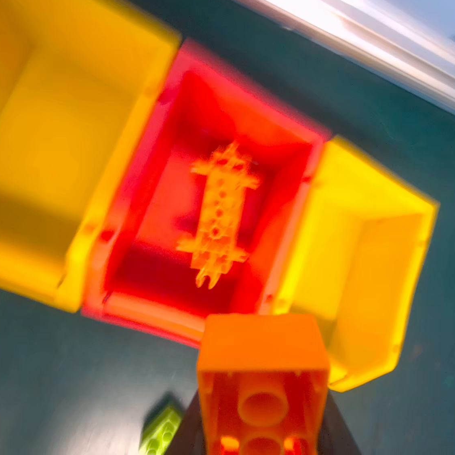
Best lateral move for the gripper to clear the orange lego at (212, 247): right.
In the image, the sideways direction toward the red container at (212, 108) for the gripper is left.
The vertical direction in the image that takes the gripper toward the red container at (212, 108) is up.
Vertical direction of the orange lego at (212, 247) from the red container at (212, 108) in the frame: down
